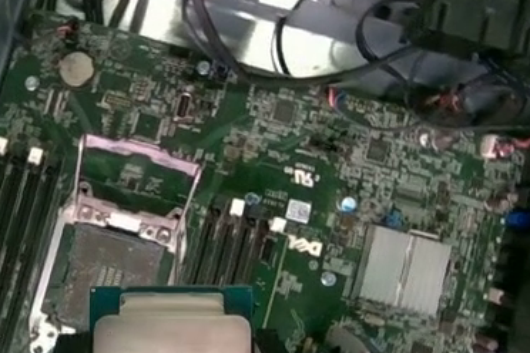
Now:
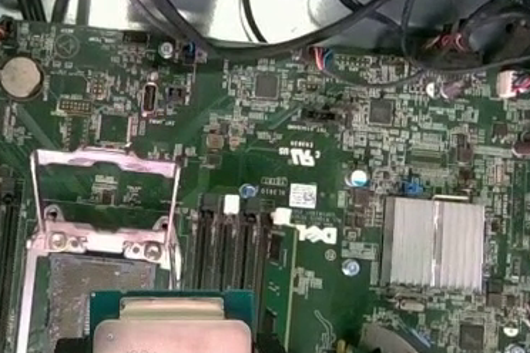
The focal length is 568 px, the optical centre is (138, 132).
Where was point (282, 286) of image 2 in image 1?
[268, 284]
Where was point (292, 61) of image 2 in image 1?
[309, 95]
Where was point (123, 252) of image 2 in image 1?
[138, 232]
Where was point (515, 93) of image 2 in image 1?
[495, 155]
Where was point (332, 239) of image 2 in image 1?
[317, 252]
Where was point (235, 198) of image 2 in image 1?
[241, 203]
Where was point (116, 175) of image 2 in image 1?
[143, 166]
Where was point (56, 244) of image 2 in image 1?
[83, 215]
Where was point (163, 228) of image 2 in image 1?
[175, 218]
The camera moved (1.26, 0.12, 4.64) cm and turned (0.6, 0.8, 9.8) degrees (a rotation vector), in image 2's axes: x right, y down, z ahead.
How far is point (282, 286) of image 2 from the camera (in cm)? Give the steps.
In image 1: (268, 284)
Lens distortion: small
Corrected for the turn = (268, 284) rotated by (-0.6, -0.8, -9.8) degrees = (284, 266)
Disparity in y = 266 - 286 = -20 px
Pixels from centre = 266 - 132 = 134 px
Depth = (focal length · move down - pixels from centre · move ahead) / disparity = (568 · 0.12 - 134 · 4.64) / (-20) = (68.16 - 621.76) / (-20) = -553.6 / (-20) = 27.7 cm
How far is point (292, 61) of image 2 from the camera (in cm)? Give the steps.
In image 1: (309, 95)
Lens distortion: small
Corrected for the turn = (309, 95) rotated by (-0.6, -0.8, -9.8) degrees = (292, 73)
Disparity in y = 73 - 61 = 12 px
Pixels from centre = 73 - 132 = -59 px
Depth = (focal length · move down - pixels from centre · move ahead) / disparity = (568 · 0.12 - (-59) · 4.64) / 12 = (68.16 - (-273.76)) / 12 = 341.92 / 12 = 28.5 cm
